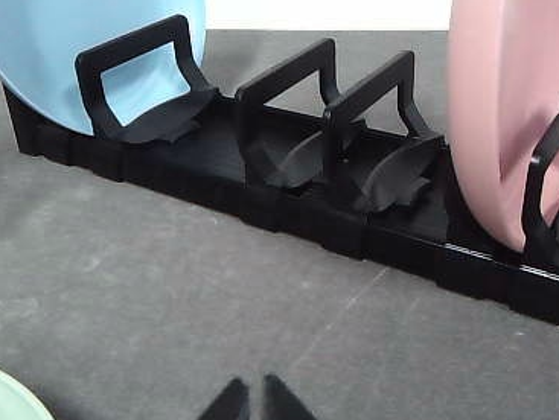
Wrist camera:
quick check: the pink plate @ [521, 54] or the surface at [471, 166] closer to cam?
The surface at [471, 166]
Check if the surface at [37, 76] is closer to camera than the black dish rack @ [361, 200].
No
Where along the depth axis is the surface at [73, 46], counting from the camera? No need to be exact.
47 centimeters
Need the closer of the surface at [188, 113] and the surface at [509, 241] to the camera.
The surface at [509, 241]
